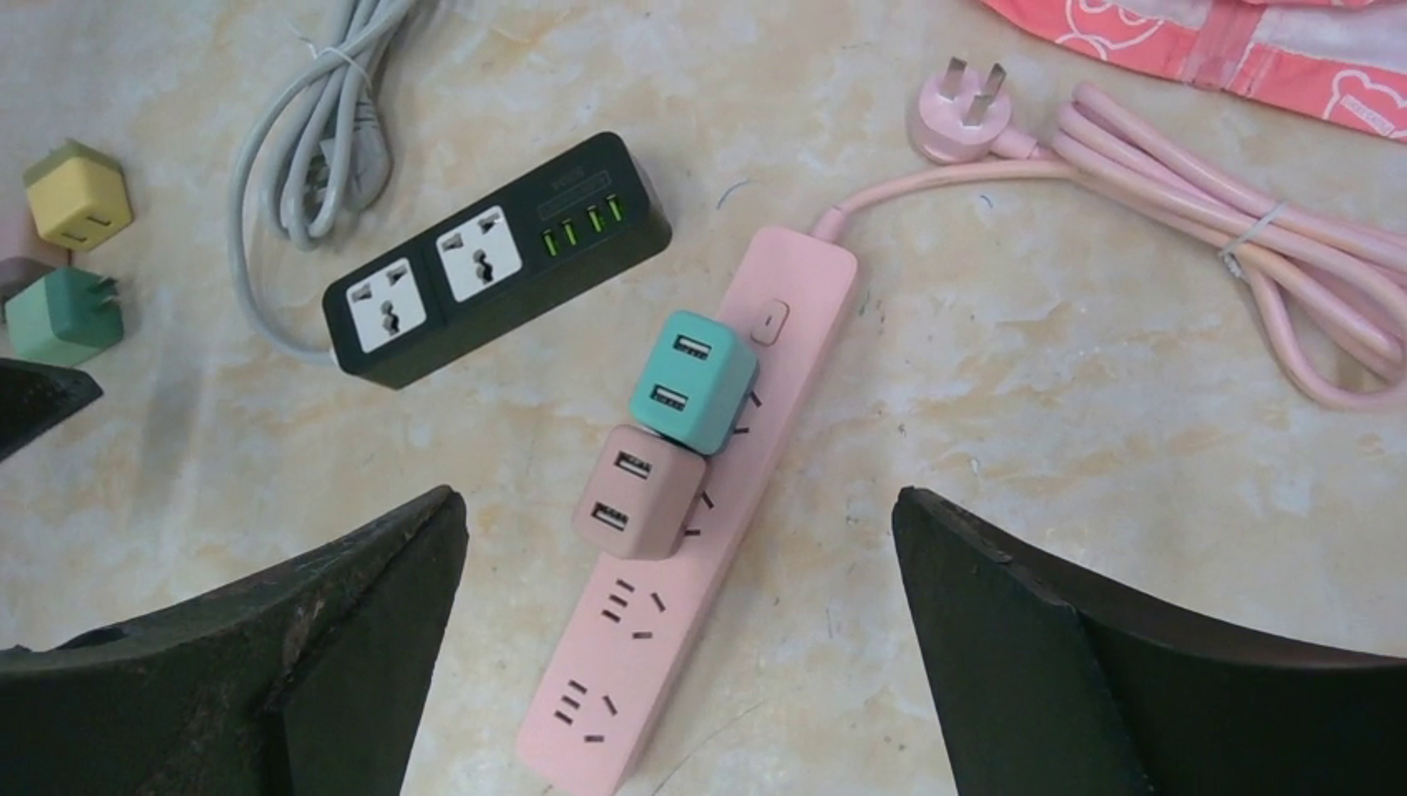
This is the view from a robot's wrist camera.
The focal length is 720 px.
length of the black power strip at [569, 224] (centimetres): 15.9
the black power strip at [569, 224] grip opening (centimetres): 5.6
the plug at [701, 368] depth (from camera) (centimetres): 23.1
